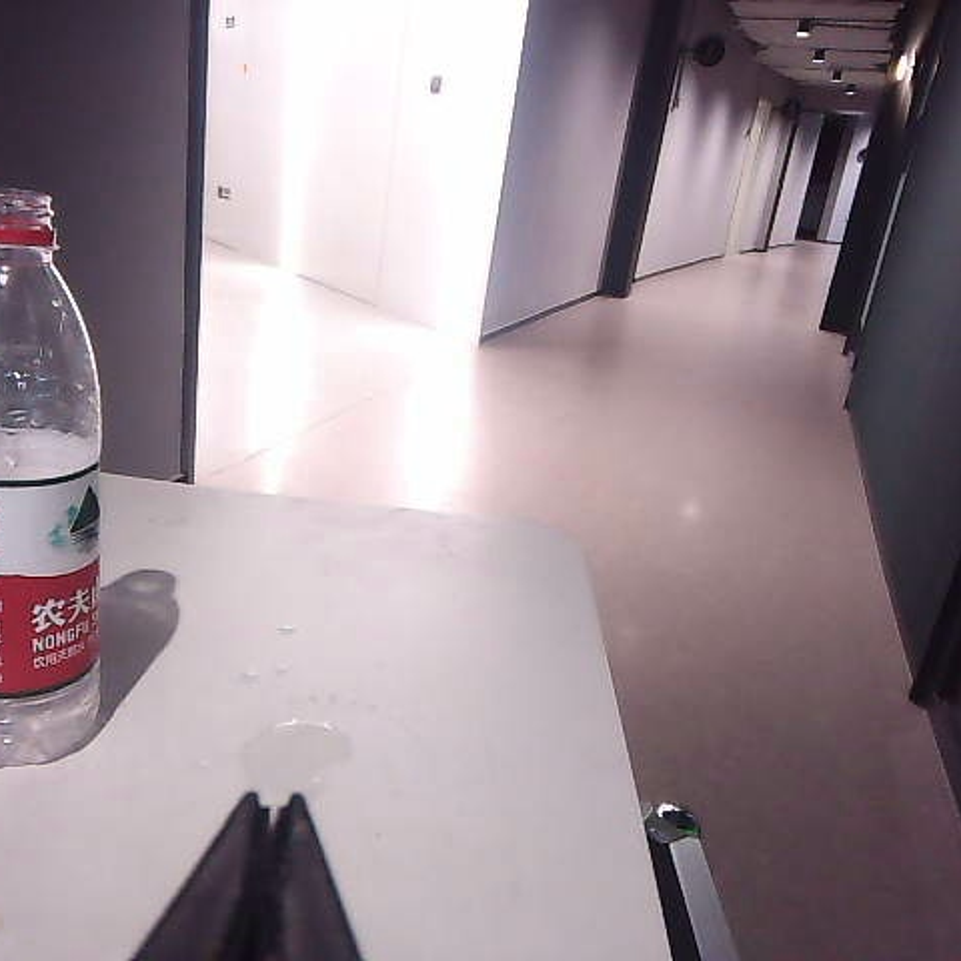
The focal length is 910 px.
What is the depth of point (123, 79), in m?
2.04
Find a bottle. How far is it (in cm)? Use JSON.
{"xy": [11, 425], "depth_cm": 33.0}
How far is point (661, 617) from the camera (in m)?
2.33
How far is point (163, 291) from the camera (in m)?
2.40
